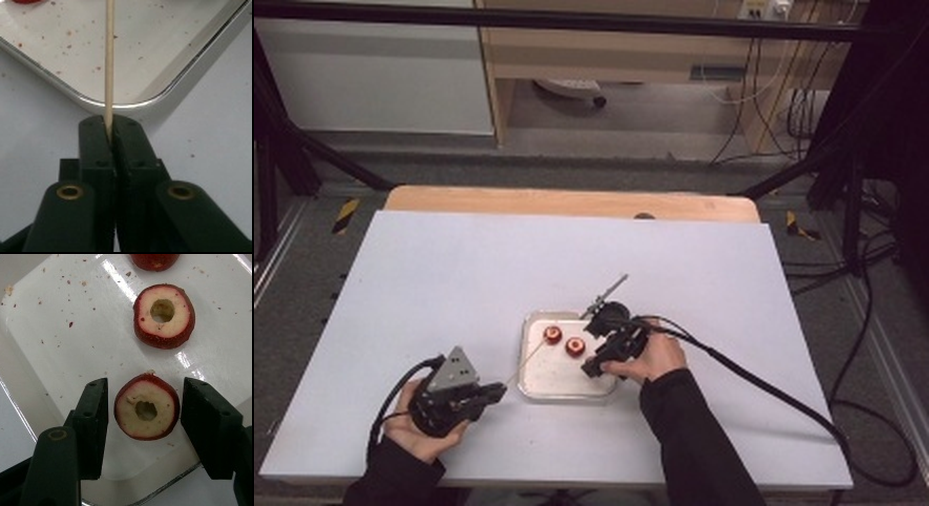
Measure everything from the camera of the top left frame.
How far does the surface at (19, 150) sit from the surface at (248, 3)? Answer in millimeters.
Around 144 millimeters.
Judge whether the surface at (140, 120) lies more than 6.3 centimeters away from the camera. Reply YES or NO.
YES.
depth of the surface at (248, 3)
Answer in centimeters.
Around 18.2 centimeters.
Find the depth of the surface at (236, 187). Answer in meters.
Around 0.145 meters.
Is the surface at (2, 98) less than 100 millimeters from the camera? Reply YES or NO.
NO.
